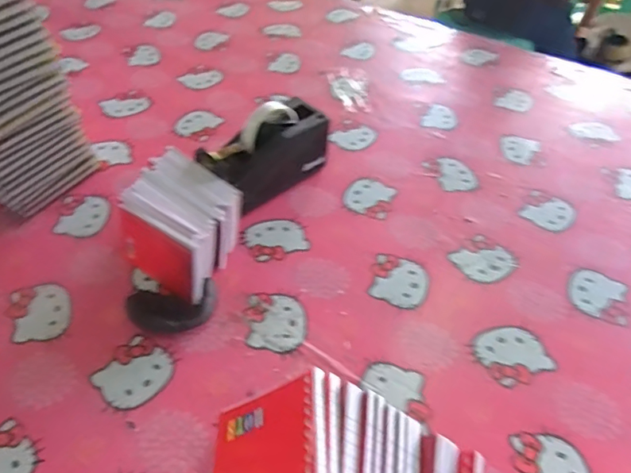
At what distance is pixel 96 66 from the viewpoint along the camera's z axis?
946 millimetres

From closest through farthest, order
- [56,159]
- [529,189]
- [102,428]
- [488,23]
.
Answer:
[102,428]
[56,159]
[529,189]
[488,23]

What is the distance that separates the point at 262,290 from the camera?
62.2 cm

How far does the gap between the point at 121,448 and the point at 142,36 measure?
84.5 cm

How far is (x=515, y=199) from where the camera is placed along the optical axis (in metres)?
0.765

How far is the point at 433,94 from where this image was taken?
954mm

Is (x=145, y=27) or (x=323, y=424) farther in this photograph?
(x=145, y=27)

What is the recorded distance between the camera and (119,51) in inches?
38.68

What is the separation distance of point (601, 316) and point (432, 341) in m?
0.218

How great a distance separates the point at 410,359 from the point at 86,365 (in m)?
0.358

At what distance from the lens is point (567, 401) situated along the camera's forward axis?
0.556 meters

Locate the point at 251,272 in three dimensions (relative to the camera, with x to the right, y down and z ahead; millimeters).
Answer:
(-82, 46, 641)

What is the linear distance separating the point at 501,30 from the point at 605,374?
1.415 m

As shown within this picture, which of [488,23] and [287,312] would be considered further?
[488,23]

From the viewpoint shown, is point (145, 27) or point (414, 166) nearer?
point (414, 166)

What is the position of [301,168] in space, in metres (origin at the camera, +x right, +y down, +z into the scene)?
(-0.021, -0.099, 0.738)

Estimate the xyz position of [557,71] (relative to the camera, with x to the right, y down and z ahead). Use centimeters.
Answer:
(49.4, -33.9, 106.8)

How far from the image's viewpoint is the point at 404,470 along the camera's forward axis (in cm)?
27.0

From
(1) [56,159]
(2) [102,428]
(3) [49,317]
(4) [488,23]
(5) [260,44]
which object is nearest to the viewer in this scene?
(2) [102,428]

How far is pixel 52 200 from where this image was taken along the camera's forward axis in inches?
27.08

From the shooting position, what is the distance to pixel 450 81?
0.988 meters

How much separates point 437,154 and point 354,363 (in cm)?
40.9

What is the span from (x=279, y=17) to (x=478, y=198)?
652 mm
